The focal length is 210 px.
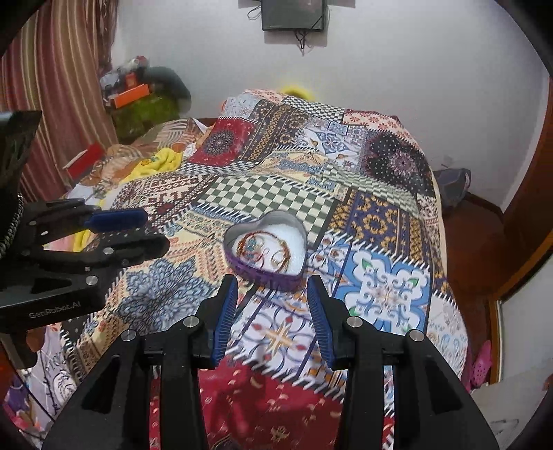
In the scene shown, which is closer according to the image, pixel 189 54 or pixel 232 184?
pixel 232 184

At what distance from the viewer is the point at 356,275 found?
25.1 centimetres

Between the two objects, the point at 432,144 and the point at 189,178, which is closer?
the point at 189,178

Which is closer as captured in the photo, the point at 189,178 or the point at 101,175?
the point at 189,178

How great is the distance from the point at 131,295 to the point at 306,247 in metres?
0.23

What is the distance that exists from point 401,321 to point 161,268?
31.0 cm

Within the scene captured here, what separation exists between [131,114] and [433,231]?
1.89m

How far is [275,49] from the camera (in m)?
1.05

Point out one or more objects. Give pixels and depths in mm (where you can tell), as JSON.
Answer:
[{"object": "jewelry", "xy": [266, 250], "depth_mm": 247}, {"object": "red box", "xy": [84, 159]}, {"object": "bedspread", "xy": [386, 287], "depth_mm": 235}, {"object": "wooden floor", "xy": [474, 235]}]

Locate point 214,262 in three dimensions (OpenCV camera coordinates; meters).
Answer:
(-0.068, 0.041, 0.256)

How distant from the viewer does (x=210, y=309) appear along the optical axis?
87mm

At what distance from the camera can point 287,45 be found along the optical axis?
1.01m

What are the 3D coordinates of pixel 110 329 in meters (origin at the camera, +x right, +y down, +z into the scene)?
(-0.200, 0.126, 0.191)

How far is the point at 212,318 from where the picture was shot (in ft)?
0.27

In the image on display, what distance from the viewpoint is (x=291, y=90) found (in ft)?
4.12

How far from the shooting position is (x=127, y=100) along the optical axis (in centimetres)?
109.9

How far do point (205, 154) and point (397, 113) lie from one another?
128.3 centimetres

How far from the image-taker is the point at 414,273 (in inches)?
9.58
